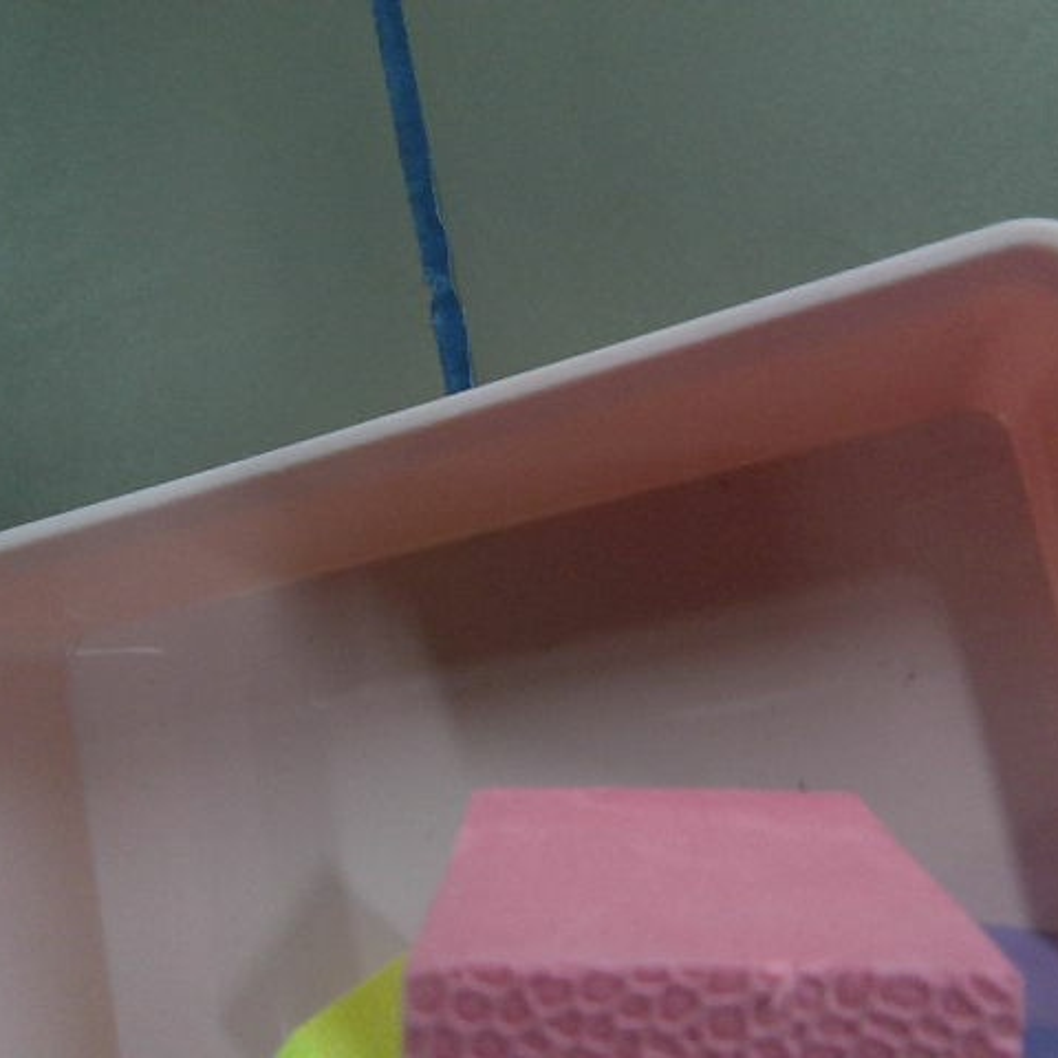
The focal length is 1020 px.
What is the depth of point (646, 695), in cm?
27.8
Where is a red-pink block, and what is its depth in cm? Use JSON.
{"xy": [609, 924], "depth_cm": 9.6}
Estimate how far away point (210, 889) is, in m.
0.320
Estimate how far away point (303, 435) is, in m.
0.322
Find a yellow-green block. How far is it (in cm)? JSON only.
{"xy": [360, 1026], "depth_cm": 25.6}
